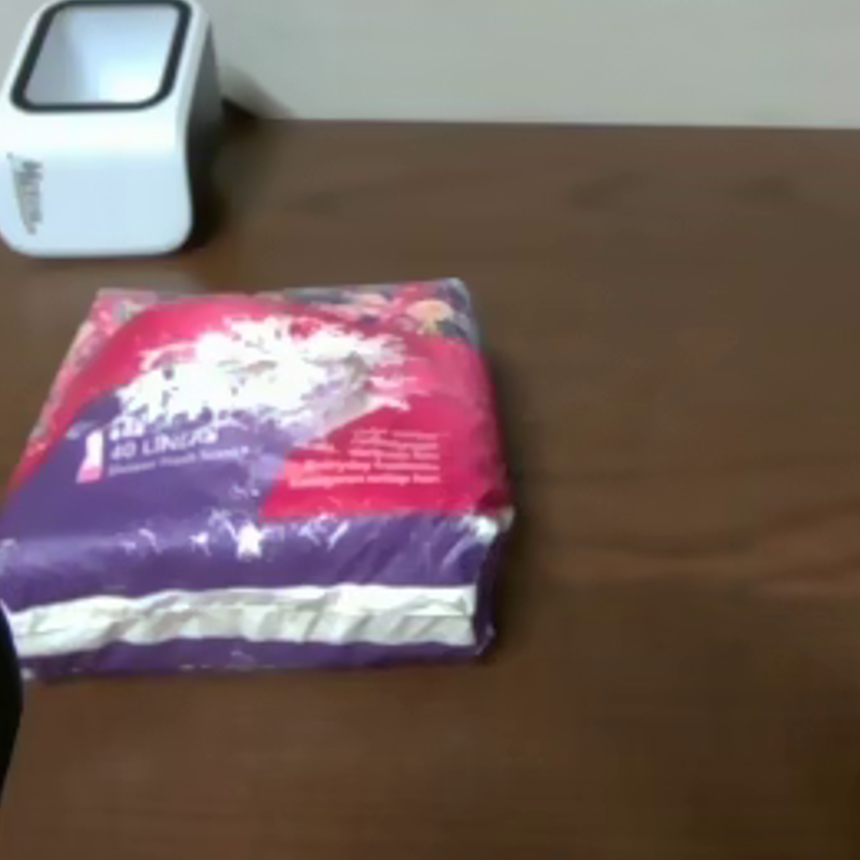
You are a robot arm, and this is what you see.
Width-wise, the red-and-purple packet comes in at 5 inches.
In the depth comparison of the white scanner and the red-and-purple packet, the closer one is the red-and-purple packet.
